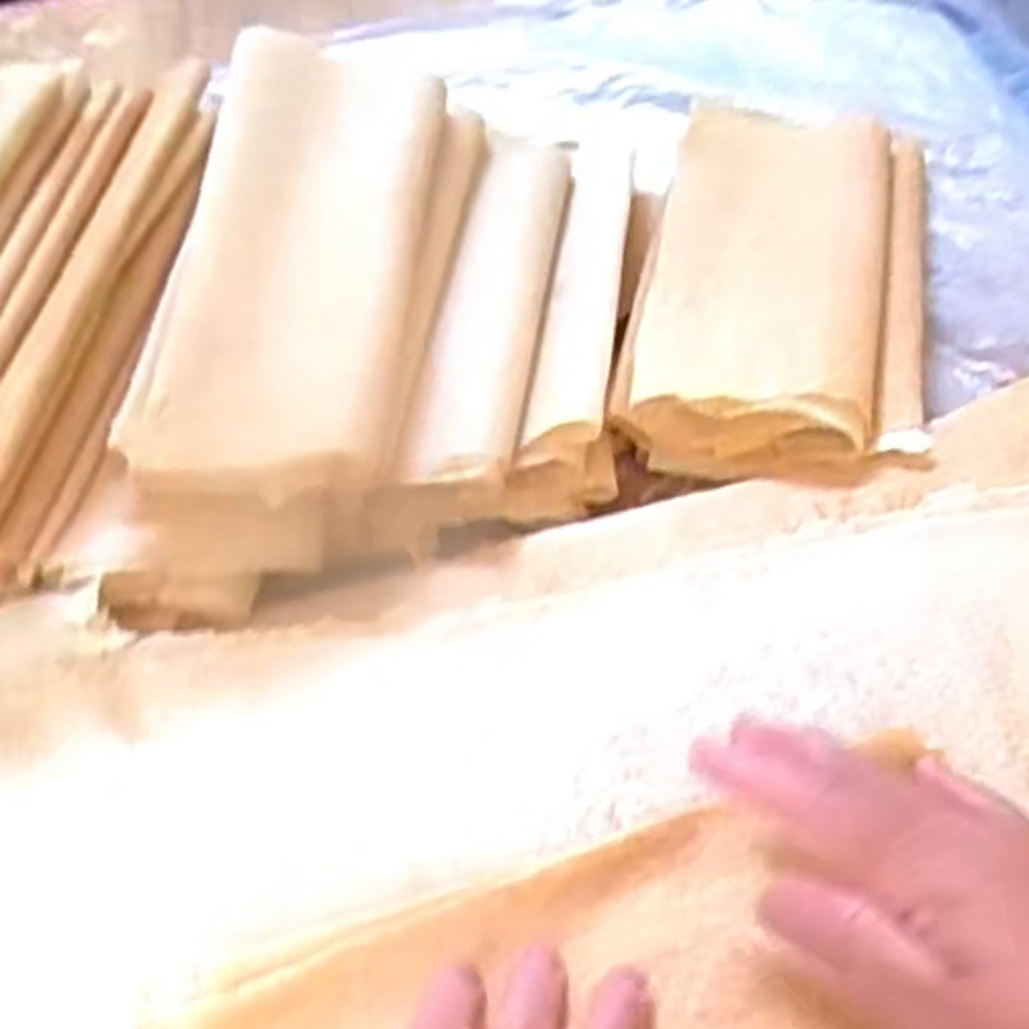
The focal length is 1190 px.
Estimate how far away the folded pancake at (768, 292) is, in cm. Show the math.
Edges: (726, 107), (726, 480)
Physical size ≈ 19.4 cm
Size in pixels = 480 - 107 = 373 px
Distance from the camera = focal length × physical size / size in pixels = 1190 × 19.4 / 373 = 61.9 cm
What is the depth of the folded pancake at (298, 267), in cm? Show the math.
Edges: (361, 62), (235, 495)
Physical size ≈ 20.8 cm
Size in pixels = √((361 - 235)² + (495 - 62)²) = 451 px
Distance from the camera = focal length × physical size / size in pixels = 1190 × 20.8 / 451 = 54.9 cm
